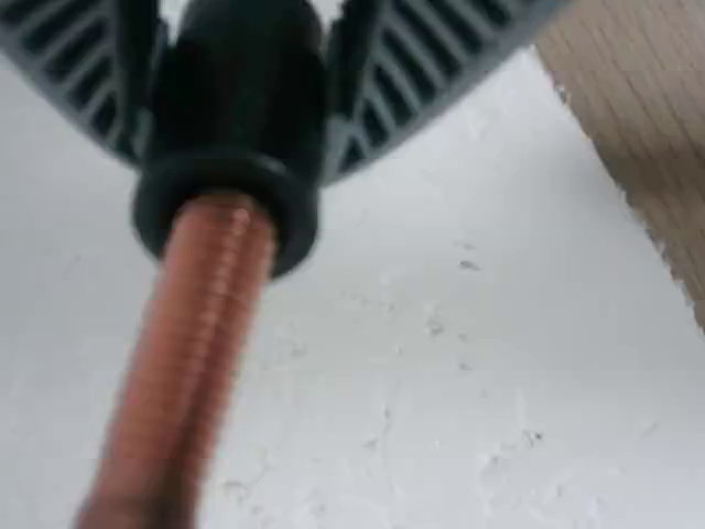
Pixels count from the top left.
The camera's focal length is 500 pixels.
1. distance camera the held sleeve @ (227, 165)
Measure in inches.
2.2 inches
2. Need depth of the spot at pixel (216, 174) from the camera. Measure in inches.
2.2 inches
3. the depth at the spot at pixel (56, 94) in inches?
2.3 inches
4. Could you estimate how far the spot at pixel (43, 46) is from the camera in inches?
2.1 inches
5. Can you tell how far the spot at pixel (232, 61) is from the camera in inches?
2.5 inches
